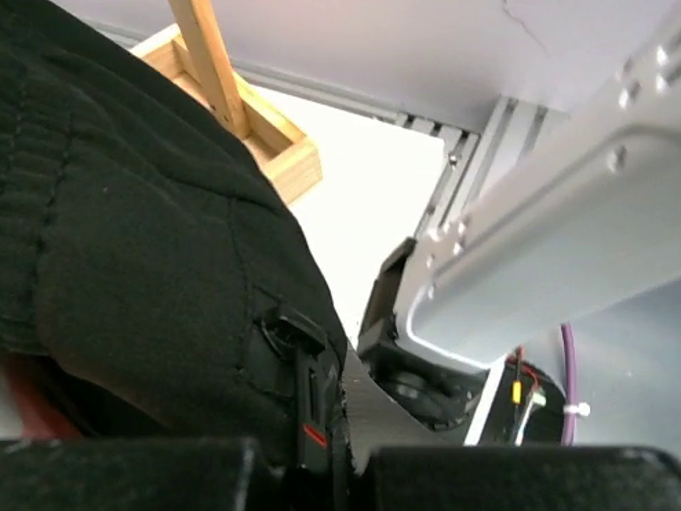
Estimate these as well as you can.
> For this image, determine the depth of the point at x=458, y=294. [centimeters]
Approx. 21.1 centimeters.
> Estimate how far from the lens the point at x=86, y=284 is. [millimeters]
Approx. 130 millimeters.
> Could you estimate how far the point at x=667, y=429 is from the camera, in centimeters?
Approx. 37.7 centimeters.
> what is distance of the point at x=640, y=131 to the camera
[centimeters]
Approx. 12.2 centimeters.
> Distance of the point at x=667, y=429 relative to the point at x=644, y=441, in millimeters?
Approx. 20 millimeters.
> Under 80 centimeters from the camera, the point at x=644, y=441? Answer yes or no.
Yes.
